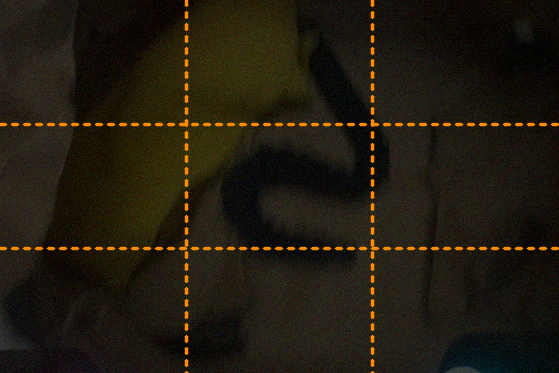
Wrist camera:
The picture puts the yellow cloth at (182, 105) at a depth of 9.0 inches.
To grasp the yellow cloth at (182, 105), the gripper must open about 2.7 inches.
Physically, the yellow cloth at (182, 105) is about 6.9 inches in length.
